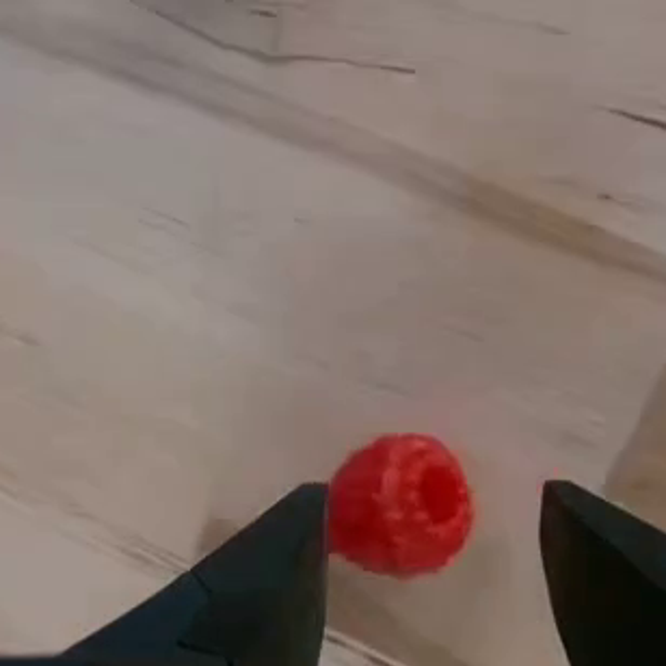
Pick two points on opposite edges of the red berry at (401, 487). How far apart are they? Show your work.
True size: about 2.4 cm
Edges: (401, 435), (401, 576)
Apparent size = 576 - 435 = 141 px
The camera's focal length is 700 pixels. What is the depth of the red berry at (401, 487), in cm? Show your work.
Depth = focal length * true size / apparent size = 700 * 2.4 / 141 = 11.9 cm
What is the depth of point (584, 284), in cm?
11.2
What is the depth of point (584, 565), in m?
0.09
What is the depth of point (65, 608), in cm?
14.9
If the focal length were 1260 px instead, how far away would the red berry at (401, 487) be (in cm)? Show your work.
Depth = focal length * true size / apparent size = 1260 * 2.4 / 141 = 21.4 cm
